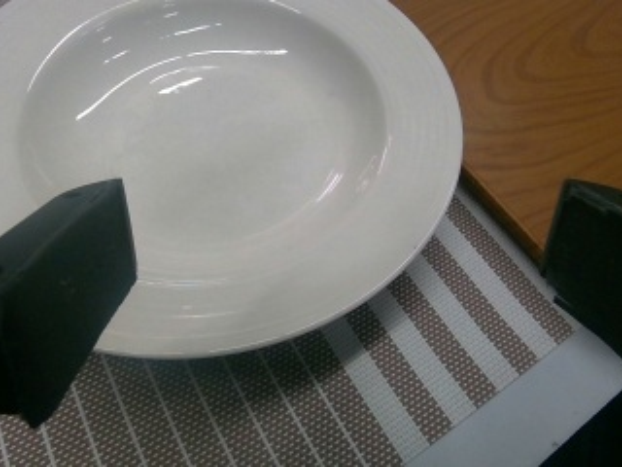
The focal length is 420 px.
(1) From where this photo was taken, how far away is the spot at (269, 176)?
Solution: It's about 191 mm away.
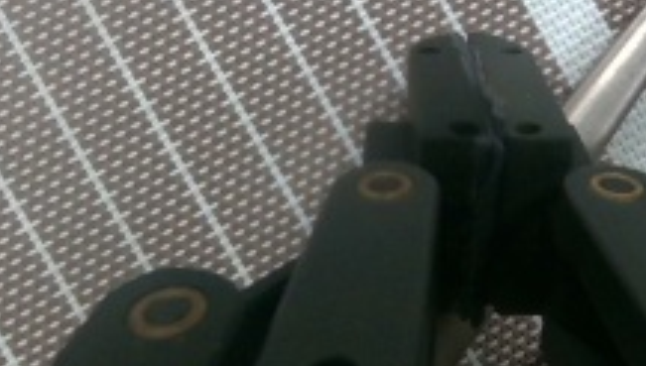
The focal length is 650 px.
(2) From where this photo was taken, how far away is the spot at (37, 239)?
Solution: It's about 110 mm away.
